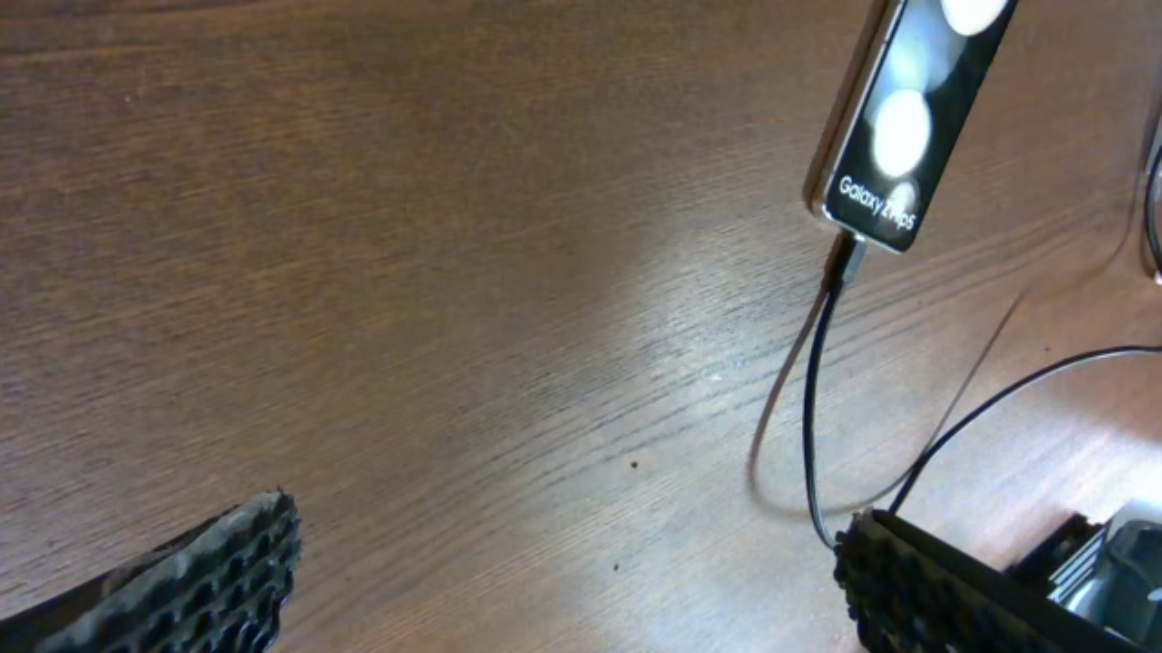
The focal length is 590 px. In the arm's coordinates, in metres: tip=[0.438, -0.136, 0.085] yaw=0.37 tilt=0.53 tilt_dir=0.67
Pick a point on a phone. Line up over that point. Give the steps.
Phone: pixel (930, 53)
Where the gripper would land: (419, 354)
Gap right in the image: about 0.211 m
Gap up in the image: about 0.097 m
Image right, in the arm's axes = (cos(yaw), sin(yaw)) = (cos(0.37), sin(0.37)) = (0.932, 0.362)
Image up, in the arm's axes = (-sin(yaw), cos(yaw)) = (-0.362, 0.932)
Move = gap right * image right + gap up * image up = 0.211 * (0.932, 0.362) + 0.097 * (-0.362, 0.932) = (0.162, 0.167) m
New position = tip + move = (0.438, -0.136) + (0.162, 0.167) = (0.600, 0.031) m
Distance to move = sqrt(0.162^2 + 0.167^2) = 0.233 m
Lined up before moving (within 0.02 m)? 0.233 >= 0.02, so no
